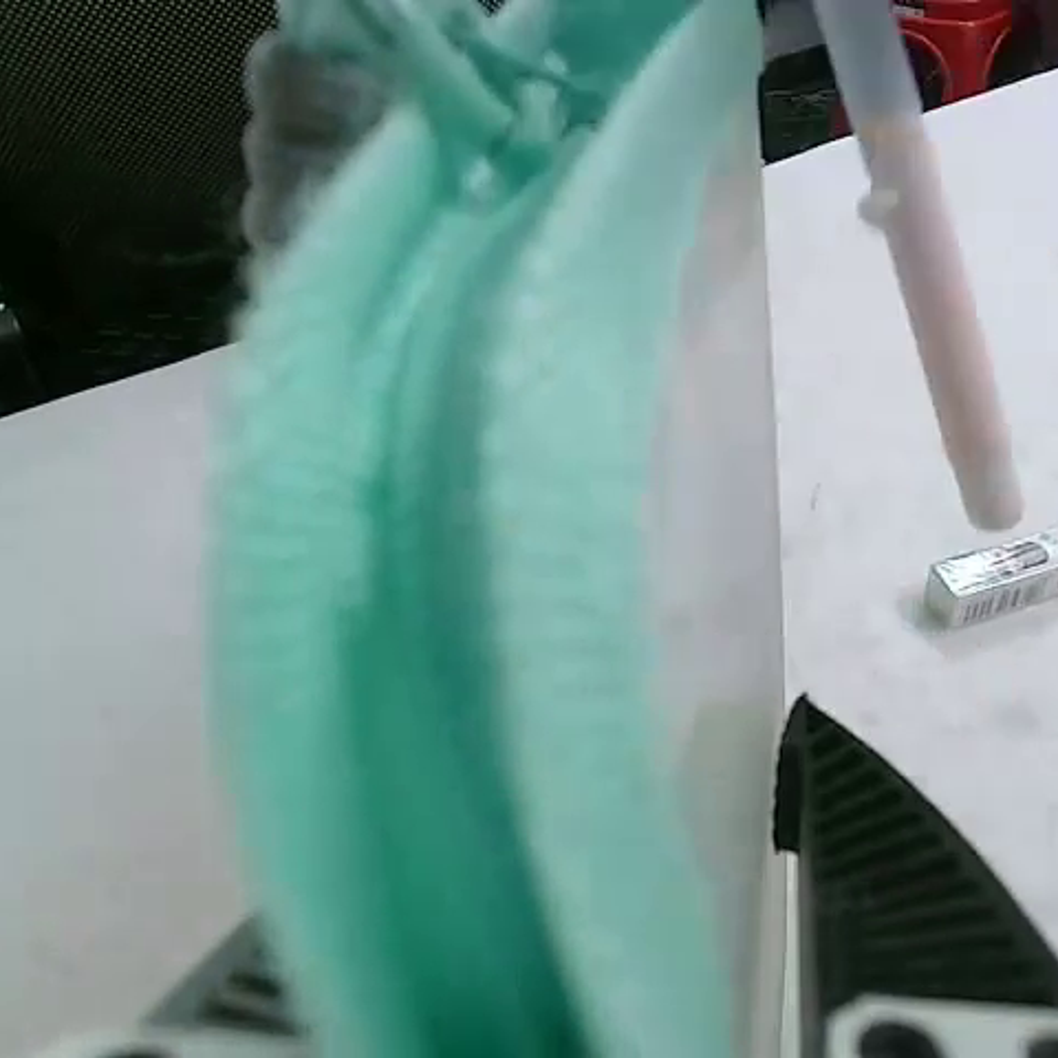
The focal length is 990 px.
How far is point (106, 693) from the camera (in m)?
0.321
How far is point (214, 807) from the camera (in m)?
0.288
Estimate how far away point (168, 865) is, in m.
0.276
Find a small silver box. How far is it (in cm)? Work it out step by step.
Pixel: (1021, 574)
Edge pixels: (1014, 541), (1032, 604)
Size in pixels = sqrt((1032 - 1014)**2 + (604 - 541)**2) = 66 px
True size ~ 2.1 cm
Distance = focal length * true size / size in pixels = 990 * 2.1 / 66 = 31.5 cm
